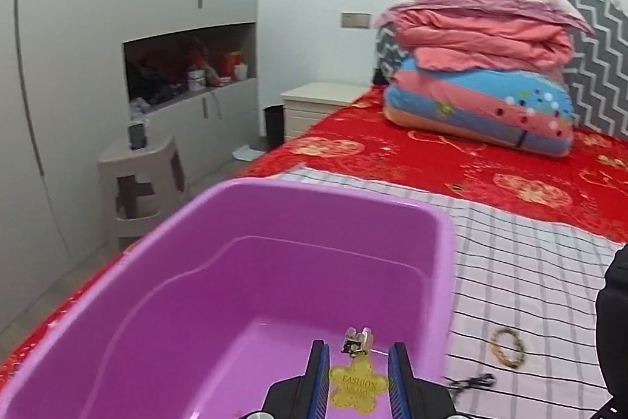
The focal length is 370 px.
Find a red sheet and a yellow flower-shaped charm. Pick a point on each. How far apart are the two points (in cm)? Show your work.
Red sheet: at (619, 191), depth ≈ 96.0 cm
Yellow flower-shaped charm: at (357, 383), depth ≈ 11.7 cm
Difference across the image ≈ 86.7 cm
Depth difference = 96.0 − 11.7 = 84.3 cm
Total distance = √(difference across the image² + depth difference²) = √(86.7² + 84.3²) = 120.9 cm
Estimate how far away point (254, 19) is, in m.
1.899
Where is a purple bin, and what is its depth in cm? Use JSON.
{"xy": [215, 309], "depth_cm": 38.5}
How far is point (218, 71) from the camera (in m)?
2.039
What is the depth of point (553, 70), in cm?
96.8
